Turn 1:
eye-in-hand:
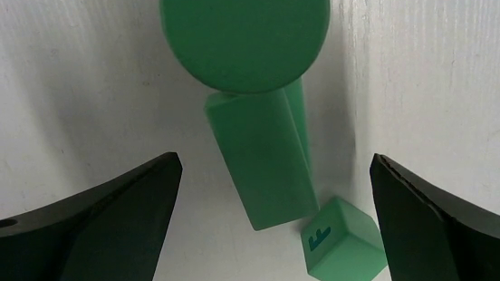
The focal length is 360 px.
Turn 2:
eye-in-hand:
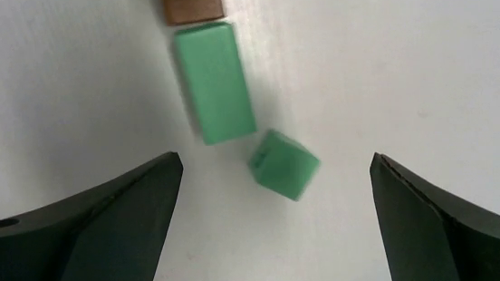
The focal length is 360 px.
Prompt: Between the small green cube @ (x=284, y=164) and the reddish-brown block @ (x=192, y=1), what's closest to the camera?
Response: the reddish-brown block

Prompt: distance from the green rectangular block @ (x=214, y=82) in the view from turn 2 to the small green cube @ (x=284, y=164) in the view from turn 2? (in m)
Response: 0.061m

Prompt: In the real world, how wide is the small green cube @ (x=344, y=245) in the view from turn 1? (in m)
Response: 0.040m

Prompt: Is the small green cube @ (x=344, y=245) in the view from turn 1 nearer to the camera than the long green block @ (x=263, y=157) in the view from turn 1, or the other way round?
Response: the long green block

